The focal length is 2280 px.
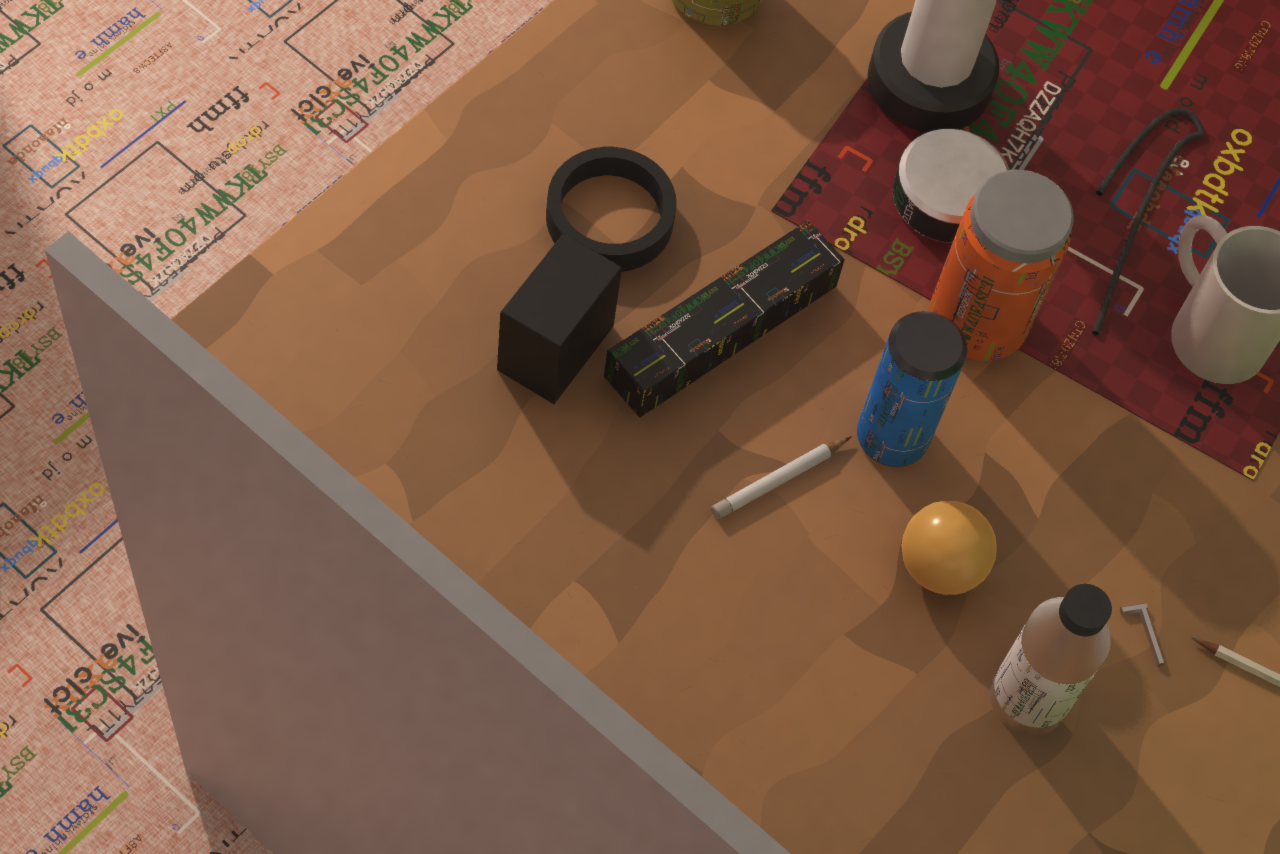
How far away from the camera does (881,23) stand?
1.806 meters

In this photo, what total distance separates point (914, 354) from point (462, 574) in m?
0.347

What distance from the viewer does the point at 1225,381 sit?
1670 millimetres

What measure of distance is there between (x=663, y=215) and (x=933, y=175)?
205 mm

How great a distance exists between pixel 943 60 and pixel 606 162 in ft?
0.865

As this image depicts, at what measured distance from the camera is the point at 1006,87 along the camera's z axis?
1.785 metres

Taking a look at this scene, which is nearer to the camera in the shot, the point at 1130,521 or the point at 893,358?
the point at 893,358

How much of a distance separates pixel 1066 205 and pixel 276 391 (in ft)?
1.848

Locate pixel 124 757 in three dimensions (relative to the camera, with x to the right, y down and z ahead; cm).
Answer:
(-52.5, 33.7, 232.5)

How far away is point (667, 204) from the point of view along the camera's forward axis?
66.11 inches

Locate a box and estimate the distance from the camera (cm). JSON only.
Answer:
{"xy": [558, 318], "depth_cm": 155.8}

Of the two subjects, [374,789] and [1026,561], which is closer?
[1026,561]

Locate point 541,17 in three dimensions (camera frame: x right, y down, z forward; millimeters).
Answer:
(-77, -319, 1780)

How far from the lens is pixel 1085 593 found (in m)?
1.412

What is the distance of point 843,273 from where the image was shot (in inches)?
66.64

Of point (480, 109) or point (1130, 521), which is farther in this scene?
point (480, 109)

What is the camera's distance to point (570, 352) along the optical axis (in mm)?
1581

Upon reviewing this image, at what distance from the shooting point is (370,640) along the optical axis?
1.535 metres
